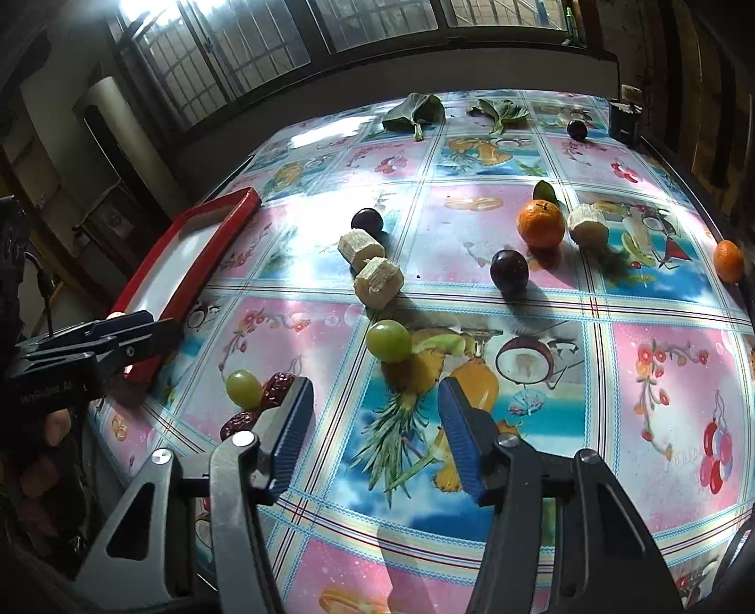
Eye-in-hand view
[request] If the green grape at <389, 342> drifted to the left in the image and the small orange at <541, 225> didn't move, would the two get closer horizontally?
(A) yes (B) no
[reply] B
[request] Poking the green grape at <389, 342> so it drifts toward the small orange at <541, 225>: left or right side, as the camera sees it?
(A) left (B) right
[reply] A
[request] If you swept your eyes down from the top edge of the picture, which of the green grape at <389, 342> or the small orange at <541, 225> would you come to first?
(A) the green grape (B) the small orange
[reply] B
